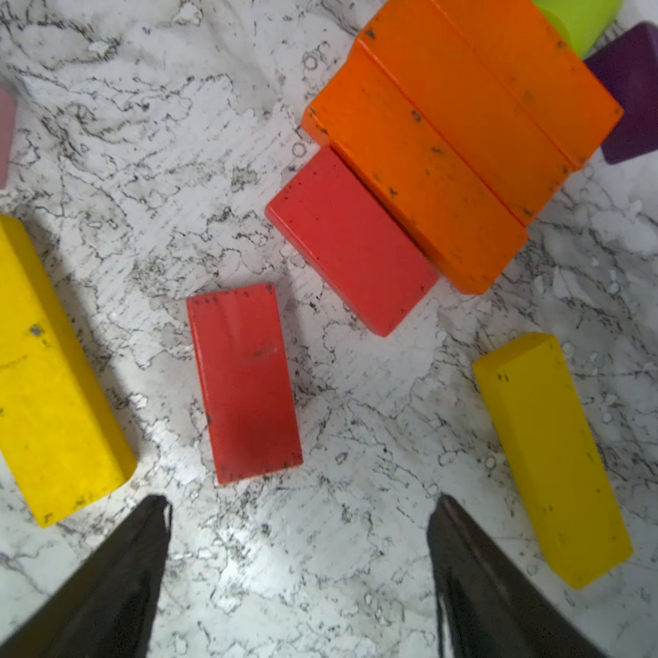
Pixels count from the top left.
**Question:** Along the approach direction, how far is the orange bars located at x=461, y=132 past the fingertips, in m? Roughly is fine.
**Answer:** 0.09

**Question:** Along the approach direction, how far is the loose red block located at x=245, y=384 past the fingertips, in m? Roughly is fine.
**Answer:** 0.04

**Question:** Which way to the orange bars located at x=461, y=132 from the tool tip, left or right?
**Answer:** right

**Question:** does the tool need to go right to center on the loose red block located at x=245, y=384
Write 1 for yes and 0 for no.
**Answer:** 0

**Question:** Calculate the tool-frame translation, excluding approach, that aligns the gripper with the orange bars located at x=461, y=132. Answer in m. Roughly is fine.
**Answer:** right 0.06, up 0.08

